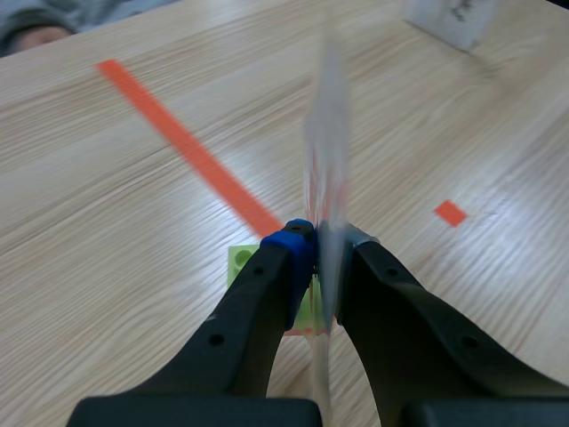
Say the depth of point (228, 377). -> 60 millimetres
please estimate depth for point (468, 365) -> 61 millimetres
how much behind point (276, 319) is point (394, 214) -> 160 millimetres
Report the point-to-point distance between point (313, 280) and point (468, 365). -> 70 millimetres
In the actual world, point (310, 366) is how far from point (326, 91)? -> 244 millimetres
Compute the depth of point (310, 366) in camera coordinates. -> 197 millimetres
Point (313, 280) is how far from the camera? -> 127 millimetres
